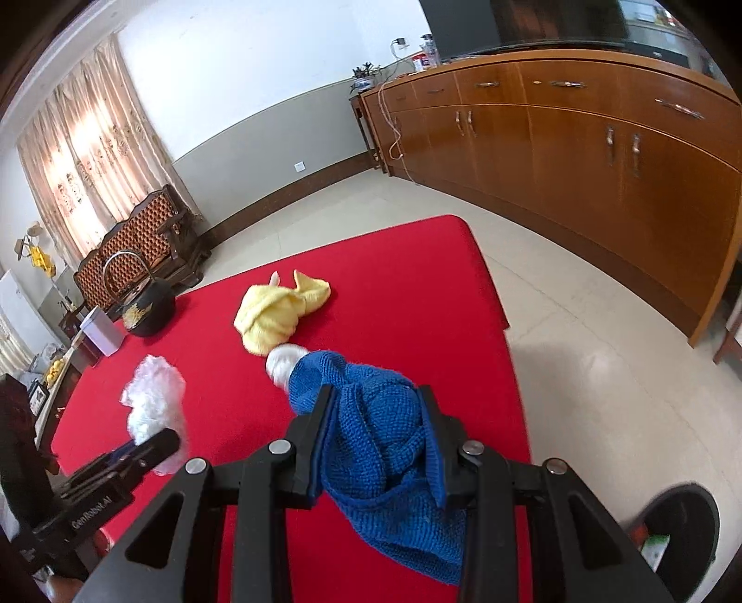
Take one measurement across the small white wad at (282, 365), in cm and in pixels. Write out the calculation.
Physical size ≈ 4.1 cm
Opposite edges: (273, 383), (294, 344)
Size in pixels = √((294 - 273)² + (383 - 344)²) = 44 px
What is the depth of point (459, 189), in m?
1.401
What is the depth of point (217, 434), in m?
0.237
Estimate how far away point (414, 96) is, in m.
1.178
